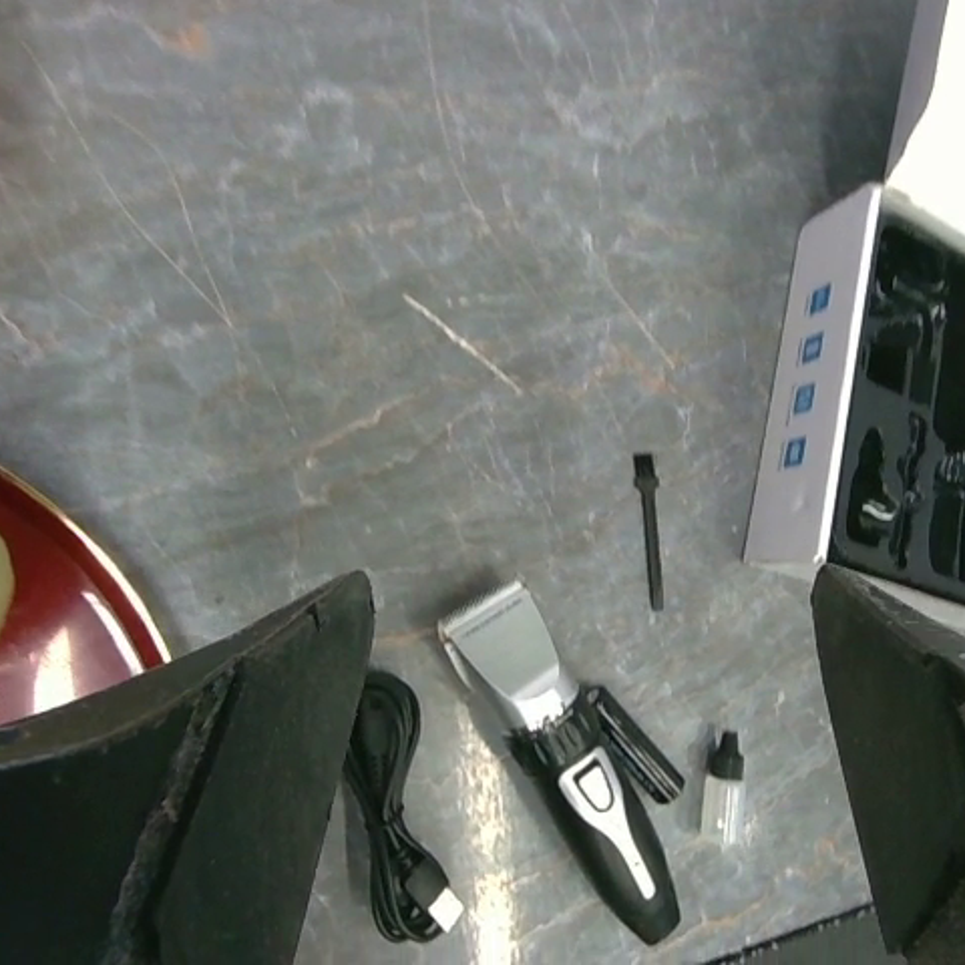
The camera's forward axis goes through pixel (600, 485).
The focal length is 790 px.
Give me the position of the clipper, taking the gripper's closed fingertip point as the reference, in centimeters along the camera axes (x right, y down, z forward).
-1.1, 9.0, 18.0
Work out the vector from the gripper's fingertips to the bottle, giving x, y, z in centimeters along the camera axes x right, y down, z forward.
6.3, 12.9, 24.1
